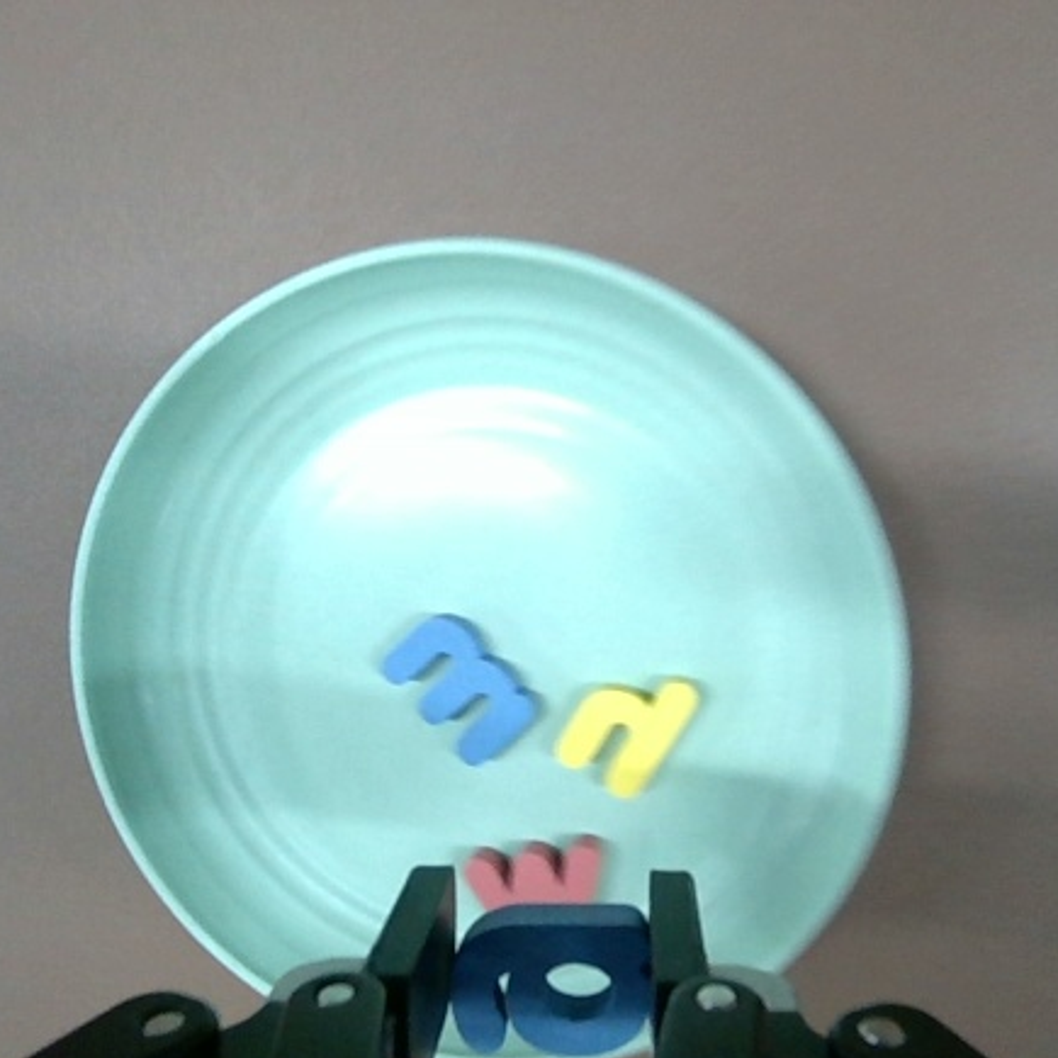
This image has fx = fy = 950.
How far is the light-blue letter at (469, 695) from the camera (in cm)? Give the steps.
True size ~ 3.7 cm
Endpoints: (410, 632), (512, 740)
Size in pixels = sqrt((512 - 410)**2 + (740 - 632)**2) = 149 px
Distance from the camera = focal length * true size / size in pixels = 950 * 3.7 / 149 = 23.6 cm
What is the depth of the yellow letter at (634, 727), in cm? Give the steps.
True size ~ 2.5 cm
Endpoints: (583, 695), (670, 749)
Size in pixels = sqrt((670 - 583)**2 + (749 - 695)**2) = 102 px
Distance from the camera = focal length * true size / size in pixels = 950 * 2.5 / 102 = 23.3 cm
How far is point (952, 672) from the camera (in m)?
0.234
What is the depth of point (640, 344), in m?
0.215
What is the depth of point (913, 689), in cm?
23.5
